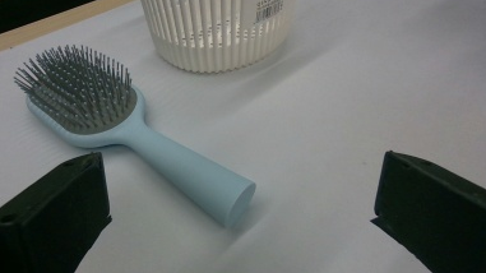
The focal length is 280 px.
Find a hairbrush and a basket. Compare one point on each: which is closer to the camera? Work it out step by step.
Hairbrush: at (140, 138), depth ≈ 20.3 cm
Basket: at (217, 27), depth ≈ 22.7 cm
Compare the depths: 20.3 < 22.7
Answer: hairbrush
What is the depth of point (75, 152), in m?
0.216
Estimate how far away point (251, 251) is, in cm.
16.4
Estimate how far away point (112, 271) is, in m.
0.159
